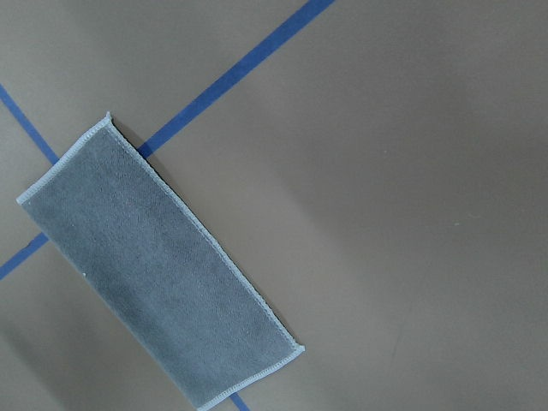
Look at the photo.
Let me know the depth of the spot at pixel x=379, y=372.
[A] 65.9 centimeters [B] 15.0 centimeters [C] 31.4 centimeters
C
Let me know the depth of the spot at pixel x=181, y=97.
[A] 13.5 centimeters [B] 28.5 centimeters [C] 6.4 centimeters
B
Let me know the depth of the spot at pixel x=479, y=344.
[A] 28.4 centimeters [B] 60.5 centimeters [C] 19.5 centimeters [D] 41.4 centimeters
A
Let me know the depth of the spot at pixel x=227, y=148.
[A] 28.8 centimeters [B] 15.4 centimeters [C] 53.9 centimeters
A
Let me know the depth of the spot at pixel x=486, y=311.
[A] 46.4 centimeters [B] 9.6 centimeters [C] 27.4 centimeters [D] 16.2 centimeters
C
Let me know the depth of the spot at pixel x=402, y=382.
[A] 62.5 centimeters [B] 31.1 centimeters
B
